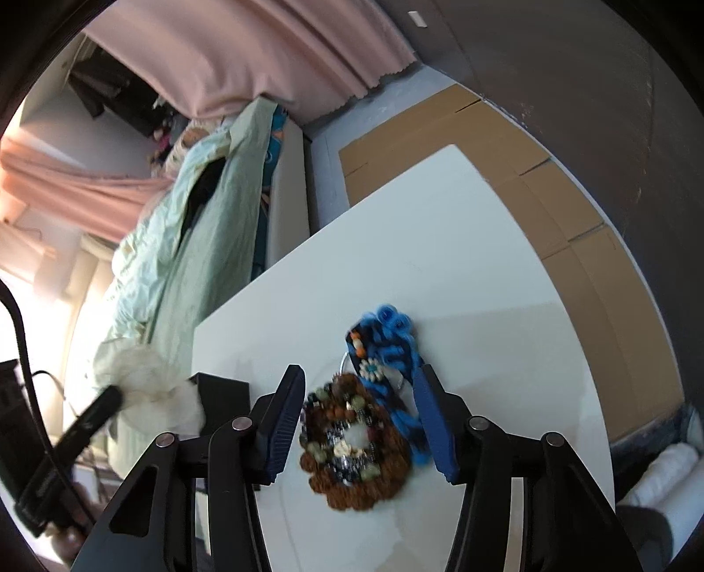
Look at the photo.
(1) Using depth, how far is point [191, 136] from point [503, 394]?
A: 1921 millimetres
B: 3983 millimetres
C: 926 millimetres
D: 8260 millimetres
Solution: A
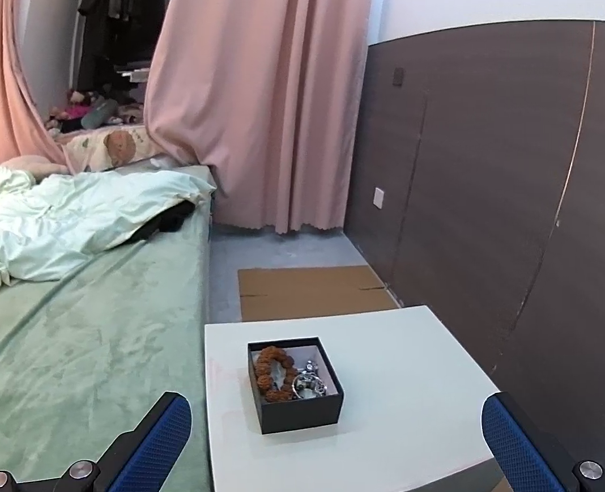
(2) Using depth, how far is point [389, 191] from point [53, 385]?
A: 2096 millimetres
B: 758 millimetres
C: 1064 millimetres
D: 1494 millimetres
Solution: D
